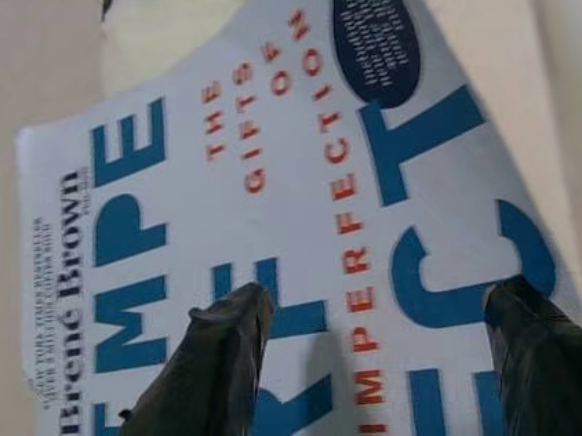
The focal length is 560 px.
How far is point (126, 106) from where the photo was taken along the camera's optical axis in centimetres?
20.2

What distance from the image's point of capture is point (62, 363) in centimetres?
19.8

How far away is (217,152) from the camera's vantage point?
0.17 metres

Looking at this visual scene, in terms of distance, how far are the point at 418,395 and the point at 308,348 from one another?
0.101ft

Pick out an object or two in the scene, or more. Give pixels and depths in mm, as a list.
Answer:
- cover (297,260): 147 mm

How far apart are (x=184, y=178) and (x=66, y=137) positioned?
0.07 m

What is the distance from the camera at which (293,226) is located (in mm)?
150

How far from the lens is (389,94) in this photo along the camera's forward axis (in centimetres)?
13.6

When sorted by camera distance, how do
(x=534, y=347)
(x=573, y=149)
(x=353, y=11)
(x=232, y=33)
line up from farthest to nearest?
(x=232, y=33) > (x=353, y=11) > (x=573, y=149) > (x=534, y=347)

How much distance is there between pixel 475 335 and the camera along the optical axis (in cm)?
11.5

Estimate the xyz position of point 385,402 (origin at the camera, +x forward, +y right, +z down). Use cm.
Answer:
(12.6, 2.2, 4.2)

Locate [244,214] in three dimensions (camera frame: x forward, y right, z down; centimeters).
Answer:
(16.1, -1.3, -0.1)

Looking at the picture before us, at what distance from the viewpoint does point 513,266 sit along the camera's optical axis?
112mm

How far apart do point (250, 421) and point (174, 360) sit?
1.9 cm

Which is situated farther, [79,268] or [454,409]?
[79,268]

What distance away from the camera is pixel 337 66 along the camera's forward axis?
147 mm

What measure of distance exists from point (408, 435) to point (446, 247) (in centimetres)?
4.3

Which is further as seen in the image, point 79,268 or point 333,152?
point 79,268
